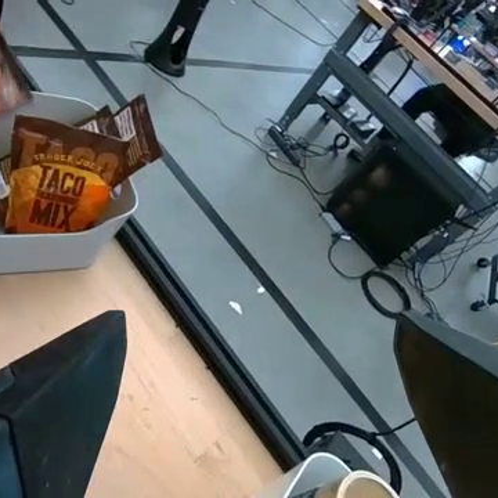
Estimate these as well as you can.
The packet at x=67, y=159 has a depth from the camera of 326 mm.
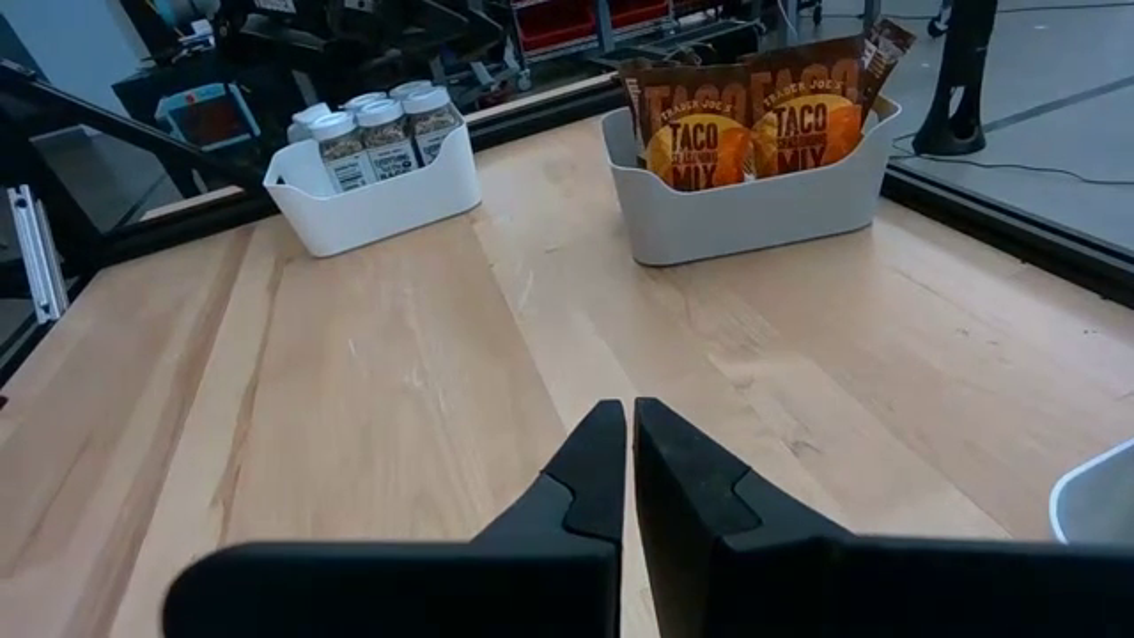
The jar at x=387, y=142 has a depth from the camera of 549 mm.
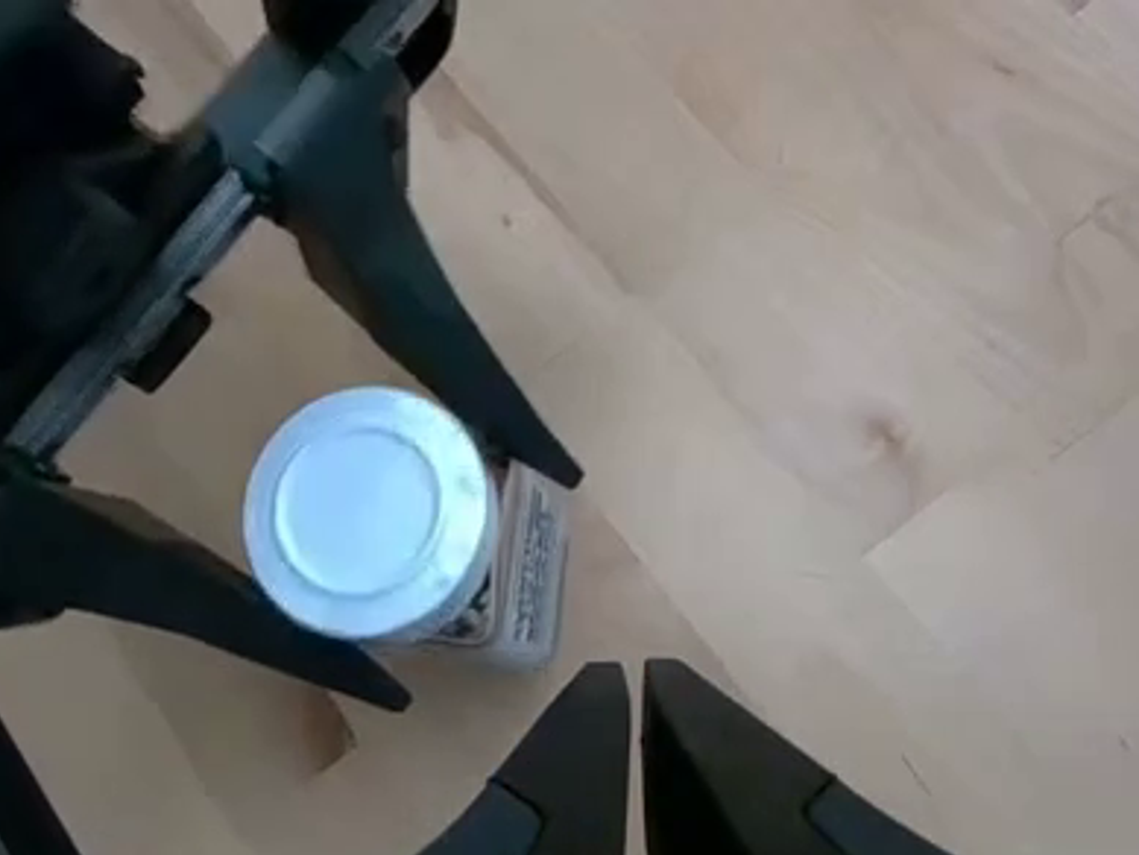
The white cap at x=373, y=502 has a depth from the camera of 169 mm.
